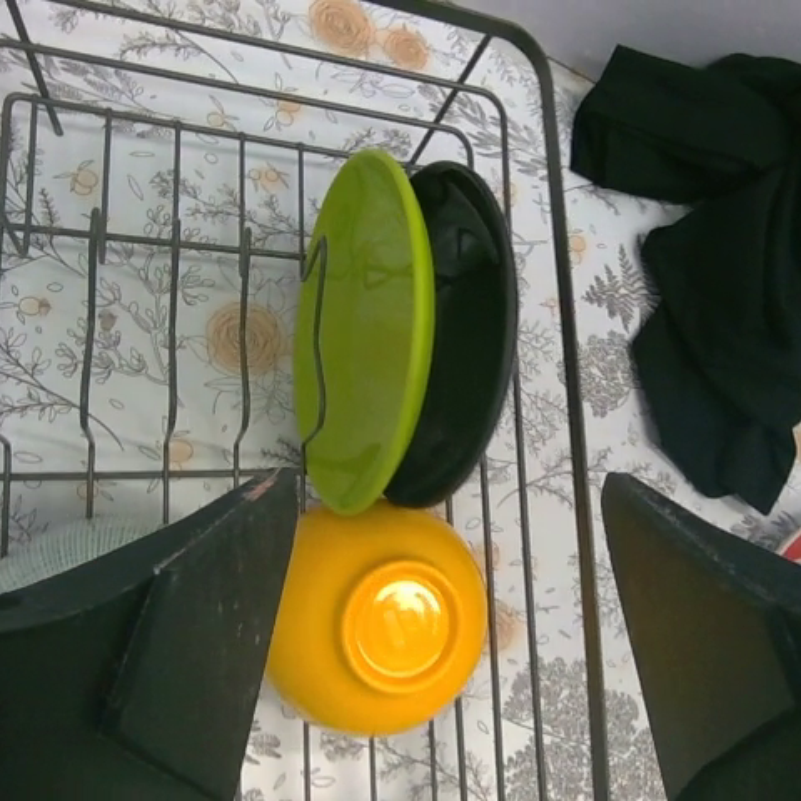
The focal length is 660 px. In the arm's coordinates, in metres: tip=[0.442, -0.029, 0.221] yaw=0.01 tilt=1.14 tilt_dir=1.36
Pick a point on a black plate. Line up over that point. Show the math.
Black plate: pixel (476, 304)
Going straight down, the gripper lands at: (285, 518)
Error right in the image ≈ 0.045 m
Error up in the image ≈ 0.077 m
Image right, in the arm's axes = (cos(yaw), sin(yaw)) = (cos(0.01), sin(0.01)) = (1.000, 0.010)
Image up, in the arm's axes = (-sin(yaw), cos(yaw)) = (-0.010, 1.000)
Move = error right * image right + error up * image up = 0.045 * (1.000, 0.010) + 0.077 * (-0.010, 1.000) = (0.044, 0.077) m
Goal = tip + move = (0.442, -0.029) + (0.044, 0.077) = (0.486, 0.048) m
Length of the move = sqrt(0.044^2 + 0.077^2) = 0.089 m
Lined up already (within 0.02 m)? 0.089 >= 0.02, so no
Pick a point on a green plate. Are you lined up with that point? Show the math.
Green plate: pixel (369, 271)
Going straight down, the gripper lands at: (285, 518)
Error right in the image ≈ 0.005 m
Error up in the image ≈ 0.087 m
Image right, in the arm's axes = (cos(yaw), sin(yaw)) = (cos(0.01), sin(0.01)) = (1.000, 0.010)
Image up, in the arm's axes = (-sin(yaw), cos(yaw)) = (-0.010, 1.000)
Move = error right * image right + error up * image up = 0.005 * (1.000, 0.010) + 0.087 * (-0.010, 1.000) = (0.004, 0.087) m
Goal = tip + move = (0.442, -0.029) + (0.004, 0.087) = (0.446, 0.058) m
Length of the move = sqrt(0.004^2 + 0.087^2) = 0.087 m
Lined up (within 0.02 m)? 0.087 >= 0.02, so no
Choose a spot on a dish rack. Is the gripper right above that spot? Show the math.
Dish rack: pixel (54, 90)
Going straight down, the gripper lands at: (285, 518)
Error right in the image ≈ -0.125 m
Error up in the image ≈ 0.205 m
Image right, in the arm's axes = (cos(yaw), sin(yaw)) = (cos(0.01), sin(0.01)) = (1.000, 0.010)
Image up, in the arm's axes = (-sin(yaw), cos(yaw)) = (-0.010, 1.000)
Move = error right * image right + error up * image up = -0.125 * (1.000, 0.010) + 0.205 * (-0.010, 1.000) = (-0.127, 0.204) m
Goal = tip + move = (0.442, -0.029) + (-0.127, 0.204) = (0.315, 0.175) m
Length of the move = sqrt((-0.127)^2 + 0.204^2) = 0.240 m
Lined up (within 0.02 m)? 0.240 >= 0.02, so no
